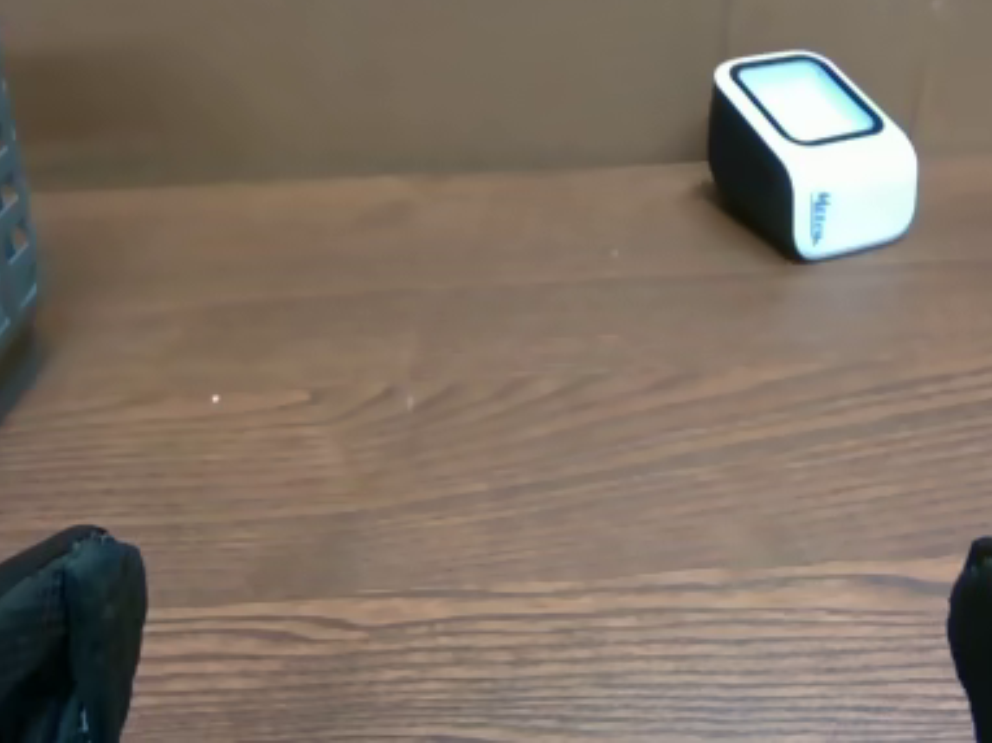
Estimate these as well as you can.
**Give your best guess for how wide the white box seen at (811, 157) is.**
approx. 12 centimeters

